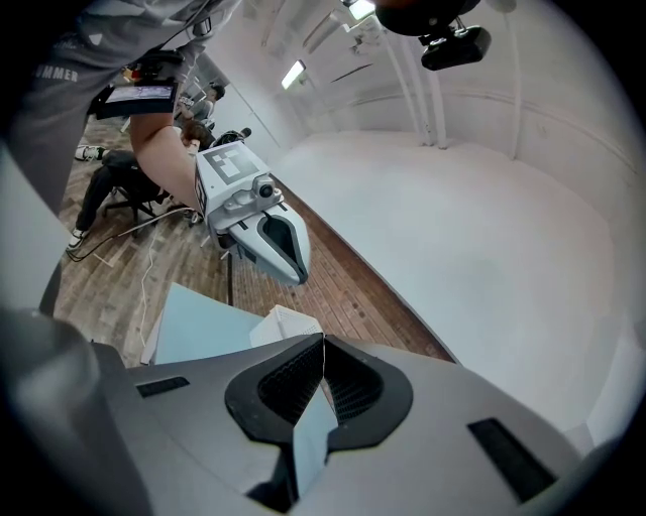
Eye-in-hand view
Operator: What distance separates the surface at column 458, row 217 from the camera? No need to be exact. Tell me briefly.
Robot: Looks like 688 millimetres.
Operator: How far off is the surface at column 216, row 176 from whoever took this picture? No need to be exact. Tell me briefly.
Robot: 142 millimetres, roughly.
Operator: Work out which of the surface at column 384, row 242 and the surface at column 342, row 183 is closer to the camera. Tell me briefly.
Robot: The surface at column 384, row 242, it seems.
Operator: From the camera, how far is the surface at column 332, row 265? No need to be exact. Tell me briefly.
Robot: 1136 millimetres or so.
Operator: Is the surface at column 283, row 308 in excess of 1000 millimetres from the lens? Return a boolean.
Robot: false
